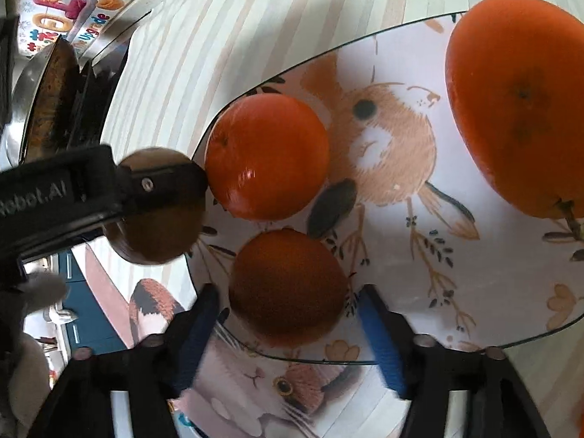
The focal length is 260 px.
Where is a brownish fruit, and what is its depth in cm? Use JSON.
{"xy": [288, 289], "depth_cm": 9.6}
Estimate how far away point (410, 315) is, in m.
0.112
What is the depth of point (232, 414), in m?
0.188
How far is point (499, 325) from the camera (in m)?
0.086
